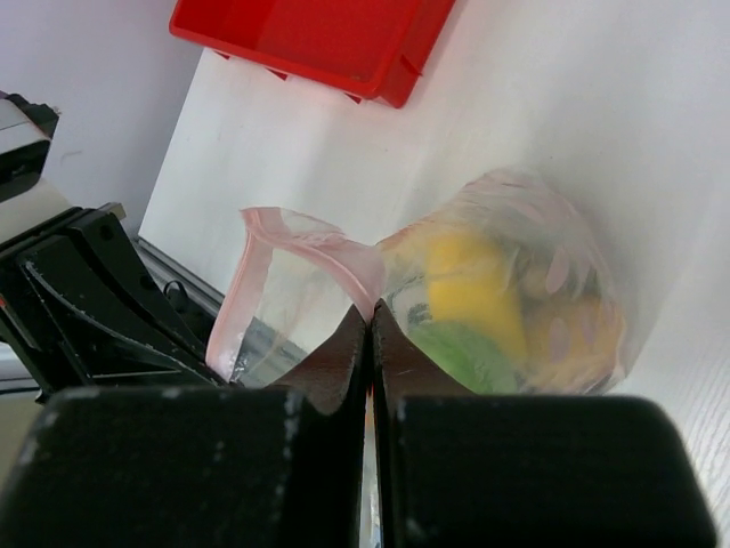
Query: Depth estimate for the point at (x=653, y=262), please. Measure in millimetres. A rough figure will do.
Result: 374
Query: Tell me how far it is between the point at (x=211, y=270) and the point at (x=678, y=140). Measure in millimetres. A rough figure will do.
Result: 595
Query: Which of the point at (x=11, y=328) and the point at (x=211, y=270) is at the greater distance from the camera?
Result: point at (x=211, y=270)
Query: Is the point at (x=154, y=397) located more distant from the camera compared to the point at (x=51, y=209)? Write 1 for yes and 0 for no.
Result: 0
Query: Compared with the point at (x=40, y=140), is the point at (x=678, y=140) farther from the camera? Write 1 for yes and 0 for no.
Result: 1
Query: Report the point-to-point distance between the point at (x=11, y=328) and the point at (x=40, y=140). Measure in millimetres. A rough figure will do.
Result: 97
